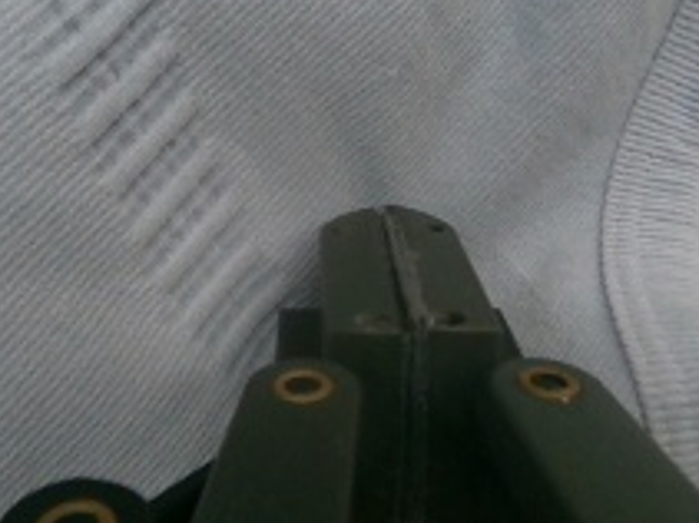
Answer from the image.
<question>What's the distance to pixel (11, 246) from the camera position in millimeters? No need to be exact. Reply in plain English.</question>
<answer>Somewhere near 82 mm.</answer>
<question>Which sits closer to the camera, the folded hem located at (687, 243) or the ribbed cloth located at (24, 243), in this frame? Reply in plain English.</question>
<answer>The ribbed cloth is closest.</answer>
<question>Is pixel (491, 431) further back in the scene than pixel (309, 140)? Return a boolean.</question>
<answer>False</answer>
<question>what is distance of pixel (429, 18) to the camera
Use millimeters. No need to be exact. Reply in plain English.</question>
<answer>I'd estimate 108 mm.</answer>
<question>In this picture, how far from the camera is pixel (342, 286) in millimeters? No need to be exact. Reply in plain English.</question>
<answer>Depth: 89 mm.</answer>
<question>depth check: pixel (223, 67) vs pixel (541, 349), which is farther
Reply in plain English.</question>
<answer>That's pixel (541, 349).</answer>
